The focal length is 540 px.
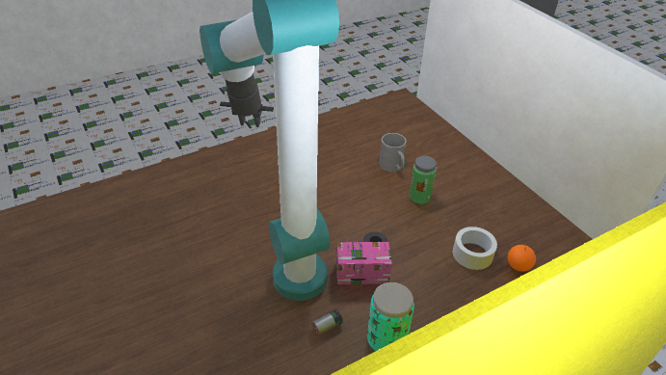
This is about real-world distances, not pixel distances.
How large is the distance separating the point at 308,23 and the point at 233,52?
28.0 cm

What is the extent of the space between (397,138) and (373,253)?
1.512 ft

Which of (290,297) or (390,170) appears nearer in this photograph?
(290,297)

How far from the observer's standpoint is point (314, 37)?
32.77 inches

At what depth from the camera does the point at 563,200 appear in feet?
5.126

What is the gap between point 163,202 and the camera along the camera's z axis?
4.894ft

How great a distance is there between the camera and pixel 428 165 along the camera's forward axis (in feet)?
4.693

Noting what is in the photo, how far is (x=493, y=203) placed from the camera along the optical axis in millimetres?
1516

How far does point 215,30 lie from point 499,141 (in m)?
1.004

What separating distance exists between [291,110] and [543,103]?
0.886 metres

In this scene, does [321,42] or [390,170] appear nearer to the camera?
[321,42]

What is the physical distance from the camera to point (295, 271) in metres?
1.226

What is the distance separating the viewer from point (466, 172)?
1616 millimetres

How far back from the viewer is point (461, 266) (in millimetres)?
1344

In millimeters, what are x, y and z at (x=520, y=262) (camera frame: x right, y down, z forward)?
(450, 180, 1299)

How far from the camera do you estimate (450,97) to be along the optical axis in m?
1.865

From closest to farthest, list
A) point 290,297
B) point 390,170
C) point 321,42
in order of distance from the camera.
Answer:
point 321,42, point 290,297, point 390,170

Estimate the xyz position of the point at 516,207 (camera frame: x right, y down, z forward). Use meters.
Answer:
(0.508, 0.056, 1.506)

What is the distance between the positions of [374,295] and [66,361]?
657 mm

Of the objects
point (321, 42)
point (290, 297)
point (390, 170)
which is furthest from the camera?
point (390, 170)

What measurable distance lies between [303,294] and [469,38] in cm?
97.3

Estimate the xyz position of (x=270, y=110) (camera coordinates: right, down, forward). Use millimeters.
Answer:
(-149, -183, 1291)
